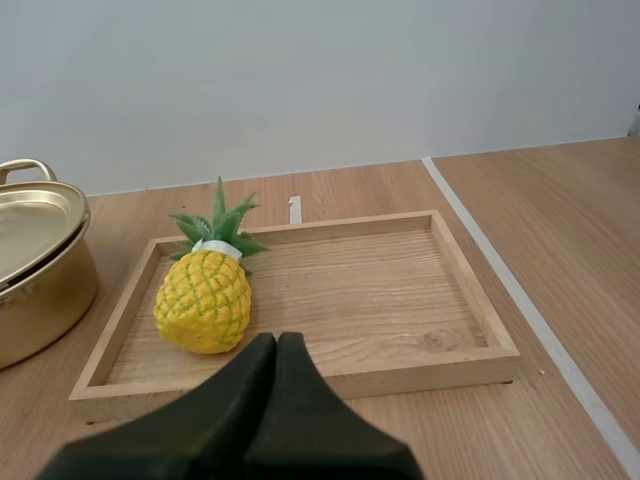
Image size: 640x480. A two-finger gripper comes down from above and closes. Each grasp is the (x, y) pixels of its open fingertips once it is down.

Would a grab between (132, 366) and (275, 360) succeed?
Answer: No

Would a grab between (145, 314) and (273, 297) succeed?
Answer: Yes

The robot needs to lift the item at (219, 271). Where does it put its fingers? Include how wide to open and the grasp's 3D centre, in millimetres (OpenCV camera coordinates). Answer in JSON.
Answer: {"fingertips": [[140, 333], [266, 285]], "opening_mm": 85, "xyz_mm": [-76, 43, 255]}

